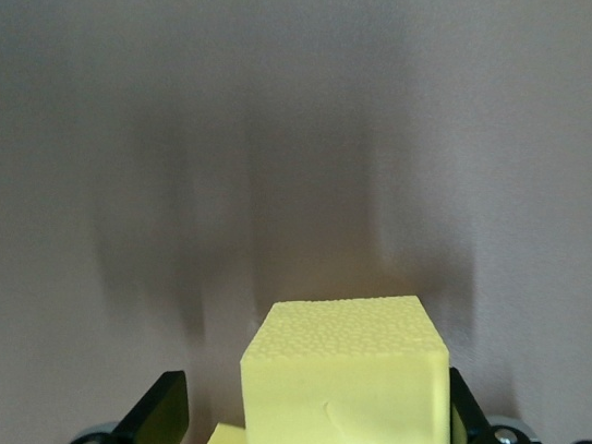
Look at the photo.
(1) how much distance between gripper fingers and the yellow block at <345, 378>
Solution: about 5.3 cm
